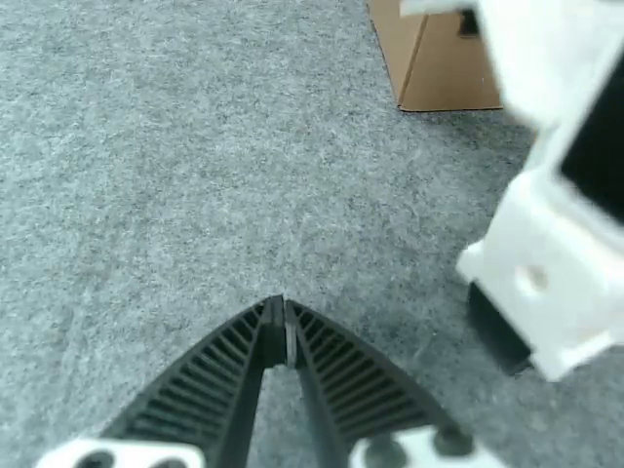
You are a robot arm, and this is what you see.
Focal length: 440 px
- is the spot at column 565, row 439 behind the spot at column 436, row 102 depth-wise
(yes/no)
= no
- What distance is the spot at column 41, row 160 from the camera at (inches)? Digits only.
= 8.6
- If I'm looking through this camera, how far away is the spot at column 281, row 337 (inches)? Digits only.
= 4.4
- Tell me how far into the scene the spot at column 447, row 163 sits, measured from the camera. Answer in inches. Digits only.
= 9.2
